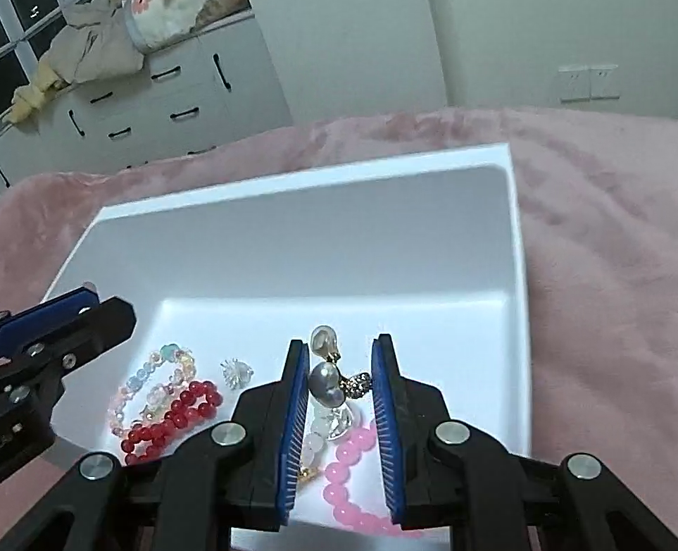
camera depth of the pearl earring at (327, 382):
0.123 metres
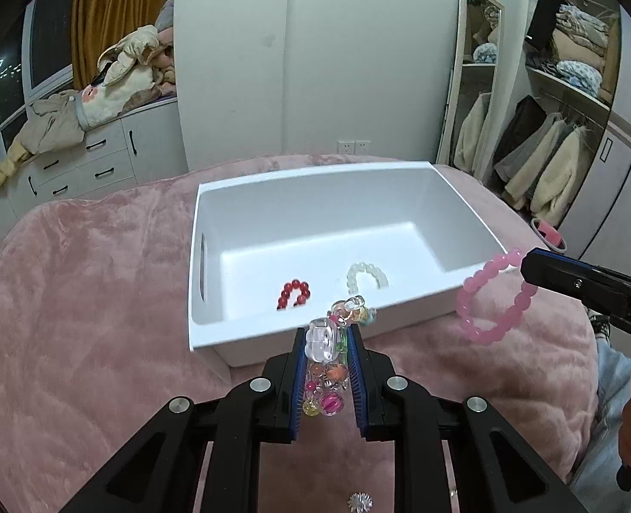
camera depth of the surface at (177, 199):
0.396 metres
